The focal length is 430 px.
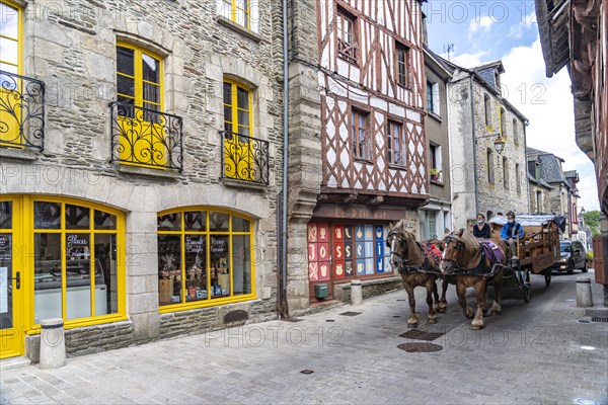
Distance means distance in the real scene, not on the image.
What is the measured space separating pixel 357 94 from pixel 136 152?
5.81 m

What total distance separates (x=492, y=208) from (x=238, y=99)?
1340 centimetres

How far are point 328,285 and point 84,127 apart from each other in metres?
6.34

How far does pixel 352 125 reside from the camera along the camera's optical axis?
10.5m

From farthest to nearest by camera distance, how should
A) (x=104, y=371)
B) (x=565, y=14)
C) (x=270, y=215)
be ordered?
(x=270, y=215) > (x=565, y=14) > (x=104, y=371)

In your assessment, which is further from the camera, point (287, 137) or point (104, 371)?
point (287, 137)

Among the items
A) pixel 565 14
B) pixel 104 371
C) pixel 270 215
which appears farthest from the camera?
pixel 270 215

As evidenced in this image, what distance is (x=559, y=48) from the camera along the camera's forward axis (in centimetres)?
777

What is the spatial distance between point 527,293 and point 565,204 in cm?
2662

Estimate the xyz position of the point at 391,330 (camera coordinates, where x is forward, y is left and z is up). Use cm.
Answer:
(736, -149, -219)

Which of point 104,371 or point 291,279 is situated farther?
point 291,279

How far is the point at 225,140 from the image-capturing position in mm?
8039

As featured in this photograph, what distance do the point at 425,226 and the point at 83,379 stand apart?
1171 cm

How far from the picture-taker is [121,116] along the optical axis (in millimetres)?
6578

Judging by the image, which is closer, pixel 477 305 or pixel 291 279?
pixel 477 305

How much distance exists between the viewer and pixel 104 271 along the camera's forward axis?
6406mm

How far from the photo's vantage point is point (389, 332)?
7219mm

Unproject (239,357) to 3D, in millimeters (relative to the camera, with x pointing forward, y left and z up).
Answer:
(5781, 861, -2082)

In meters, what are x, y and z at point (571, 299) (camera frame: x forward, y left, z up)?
(9.92, -6.13, -2.22)

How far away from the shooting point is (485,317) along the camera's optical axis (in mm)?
8211

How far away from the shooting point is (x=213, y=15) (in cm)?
798

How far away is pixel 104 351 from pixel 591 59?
7.10 m

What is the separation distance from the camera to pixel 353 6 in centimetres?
1065
